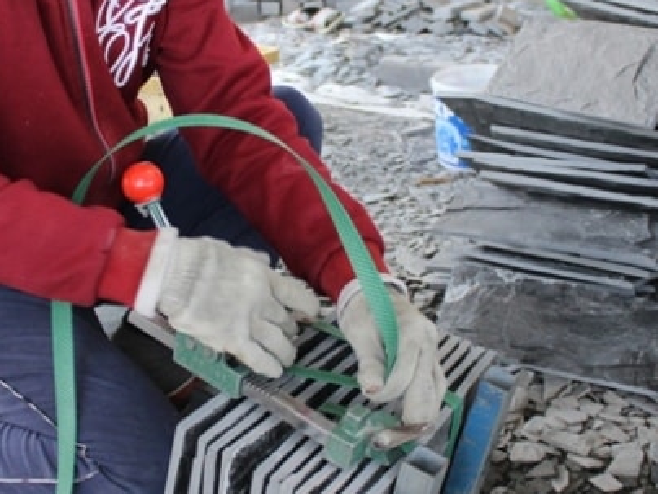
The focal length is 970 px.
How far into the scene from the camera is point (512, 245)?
271 centimetres

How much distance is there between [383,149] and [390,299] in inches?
118

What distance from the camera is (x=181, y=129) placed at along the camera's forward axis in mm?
2171

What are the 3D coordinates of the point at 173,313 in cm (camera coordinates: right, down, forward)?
(-25, 11, 156)

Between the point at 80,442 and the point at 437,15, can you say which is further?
the point at 437,15

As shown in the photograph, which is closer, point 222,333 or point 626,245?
point 222,333

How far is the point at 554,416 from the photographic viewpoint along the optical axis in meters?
2.47

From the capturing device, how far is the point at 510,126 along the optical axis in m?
2.87

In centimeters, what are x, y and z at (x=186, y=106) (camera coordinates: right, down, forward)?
(-32, -31, 212)

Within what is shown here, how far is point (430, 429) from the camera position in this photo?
1.64m

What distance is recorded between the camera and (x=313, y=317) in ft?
5.75

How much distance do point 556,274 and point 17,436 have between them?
5.02ft

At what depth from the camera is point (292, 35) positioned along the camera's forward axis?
23.5ft

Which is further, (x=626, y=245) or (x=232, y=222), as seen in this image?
(x=626, y=245)

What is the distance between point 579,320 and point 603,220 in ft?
0.93

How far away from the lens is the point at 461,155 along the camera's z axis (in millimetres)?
2848

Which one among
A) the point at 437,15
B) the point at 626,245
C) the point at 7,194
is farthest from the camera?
the point at 437,15

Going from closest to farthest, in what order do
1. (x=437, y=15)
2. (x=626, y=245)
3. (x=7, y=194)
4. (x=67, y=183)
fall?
(x=7, y=194) < (x=67, y=183) < (x=626, y=245) < (x=437, y=15)

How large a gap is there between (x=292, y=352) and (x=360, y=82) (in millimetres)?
4467

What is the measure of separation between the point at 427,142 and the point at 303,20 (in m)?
3.11

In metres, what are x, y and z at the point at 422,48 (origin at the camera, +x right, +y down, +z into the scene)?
(0.65, -1.39, 6.75)

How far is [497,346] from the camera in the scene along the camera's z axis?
2.67 m

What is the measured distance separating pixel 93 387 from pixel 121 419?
0.26 feet
